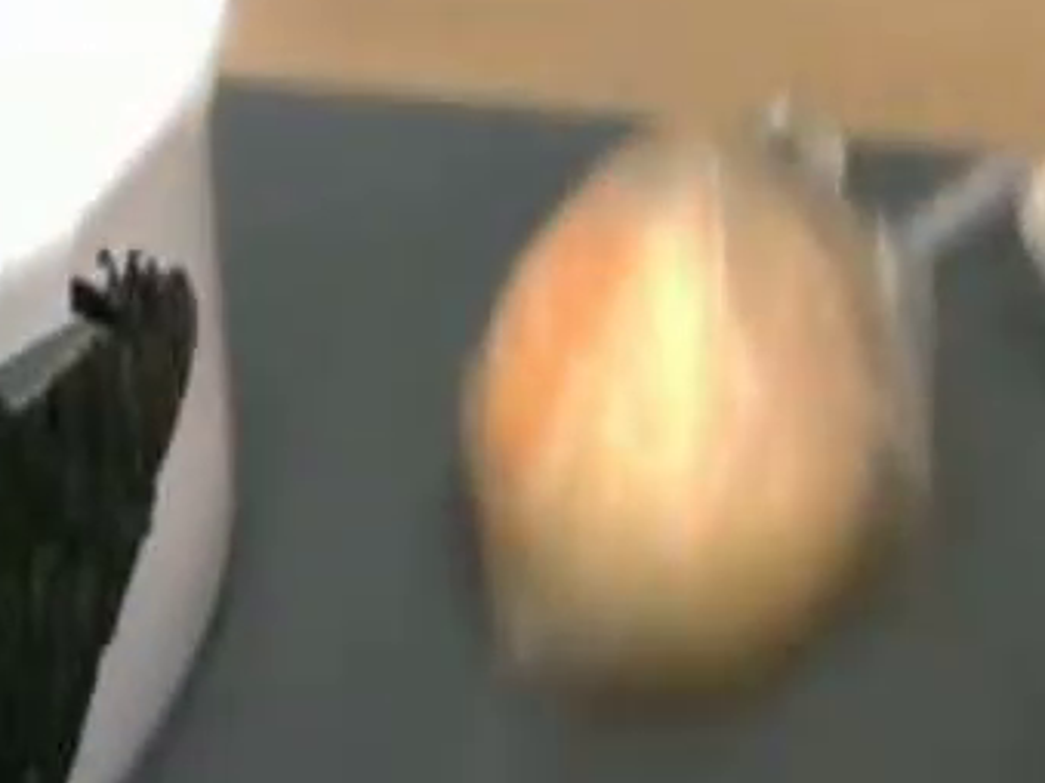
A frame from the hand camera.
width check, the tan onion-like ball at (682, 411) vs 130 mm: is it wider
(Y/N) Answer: N
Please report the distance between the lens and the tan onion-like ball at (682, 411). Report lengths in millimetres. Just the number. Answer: 246
